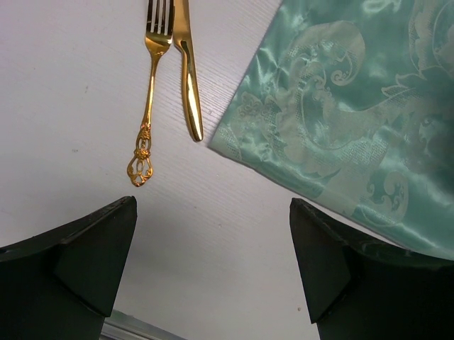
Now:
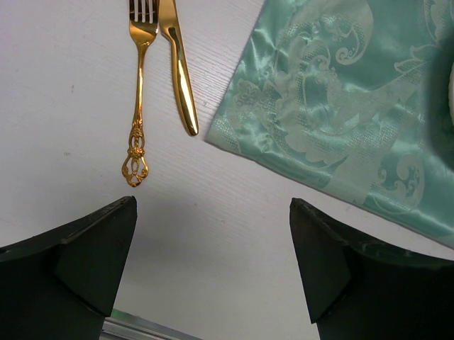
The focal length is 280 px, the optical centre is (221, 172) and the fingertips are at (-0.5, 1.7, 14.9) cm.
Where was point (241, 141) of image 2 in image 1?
[242, 149]
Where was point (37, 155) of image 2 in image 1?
[46, 150]
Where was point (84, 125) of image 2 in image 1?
[94, 124]
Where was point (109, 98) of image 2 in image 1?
[121, 100]
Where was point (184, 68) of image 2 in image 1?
[193, 79]
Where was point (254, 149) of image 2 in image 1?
[254, 157]
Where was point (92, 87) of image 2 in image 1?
[105, 89]
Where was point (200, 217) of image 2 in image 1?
[198, 220]
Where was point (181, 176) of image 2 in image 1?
[184, 179]
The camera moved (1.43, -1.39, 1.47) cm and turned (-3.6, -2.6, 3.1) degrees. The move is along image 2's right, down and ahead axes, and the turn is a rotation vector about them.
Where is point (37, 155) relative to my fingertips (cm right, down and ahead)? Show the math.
Same point in image 1: (46, 150)
Lens distortion: small
Corrected for the turn = (46, 150) rotated by (3.6, 2.6, -3.1) degrees = (61, 142)
Parallax in x = 61 - 37 = 24 px
Pixels from centre = 61 - 221 = -160 px
Depth = (focal length * move right - pixels from centre * move ahead) / parallax = (280 * 1.43 - (-160) * 1.47) / 24 = (400.4 - (-235.2)) / 24 = 635.6 / 24 = 26.5 cm
Right of the camera ~ -17.7 cm
Down from the camera ~ -1.7 cm
Offset = (right, down, depth) - fingertips = (-17.7, -1.7, 26.5) - (-0.5, 1.7, 14.9) = (-17.2, -3.4, 11.6) cm
Would the fingertips close on that exact spot? no
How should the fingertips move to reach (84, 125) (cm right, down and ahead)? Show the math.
Same point in image 1: (94, 124)
Lens distortion: small
Corrected for the turn = (94, 124) rotated by (3.6, 2.6, -3.1) degrees = (105, 113)
Parallax in x = 105 - 84 = 21 px
Pixels from centre = 105 - 221 = -116 px
Depth = (focal length * move right - pixels from centre * move ahead) / parallax = (280 * 1.43 - (-116) * 1.47) / 21 = (400.4 - (-170.52)) / 21 = 570.92 / 21 = 27.2 cm
Right of the camera ~ -13.4 cm
Down from the camera ~ -4.7 cm
Offset = (right, down, depth) - fingertips = (-13.4, -4.7, 27.2) - (-0.5, 1.7, 14.9) = (-12.9, -6.4, 12.3) cm
Would the fingertips close on that exact spot? no
